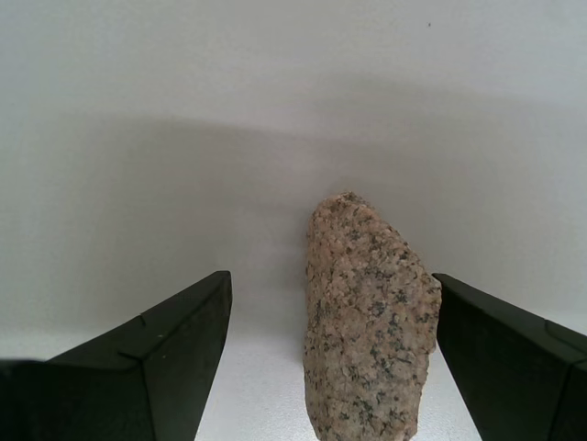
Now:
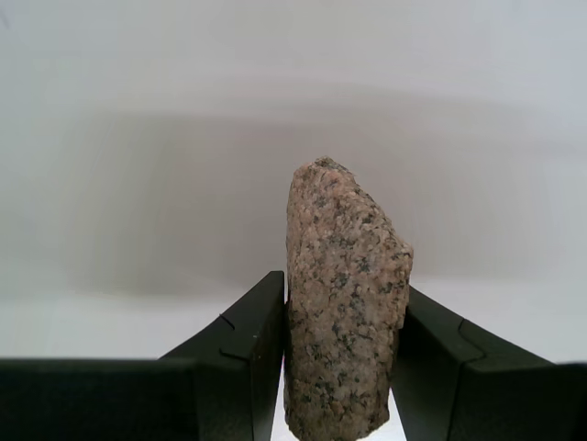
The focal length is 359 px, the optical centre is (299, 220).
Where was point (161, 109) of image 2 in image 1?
[171, 109]
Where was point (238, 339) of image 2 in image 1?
on the gripper
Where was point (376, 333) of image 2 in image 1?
moved
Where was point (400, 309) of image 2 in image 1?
on the gripper
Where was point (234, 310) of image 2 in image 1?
on the gripper
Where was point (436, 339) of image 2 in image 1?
on the gripper
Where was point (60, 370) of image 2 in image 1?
on the gripper
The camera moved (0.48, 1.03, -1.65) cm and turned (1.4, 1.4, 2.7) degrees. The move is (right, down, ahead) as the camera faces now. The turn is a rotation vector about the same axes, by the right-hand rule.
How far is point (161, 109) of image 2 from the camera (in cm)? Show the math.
Match in image 1: (171, 109)
Lens distortion: small
With the camera's turn undone = (171, 109) rotated by (-1.4, -1.4, -2.7) degrees = (157, 124)
Shift in y = 124 − 109 = 15 px
Pixels from centre = 124 − 220 = -96 px
Depth = (focal length × move down − pixels from centre × move ahead) / shift = (359 × 1.03 − (-96) × (-1.65)) / 15 = (369.77 − 158.4) / 15 = 211.37 / 15 = 14.1 cm
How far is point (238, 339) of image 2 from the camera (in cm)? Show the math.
Match in image 1: it moves with the camera, so can't triangulate
Estimated depth ≈ 6.5 cm
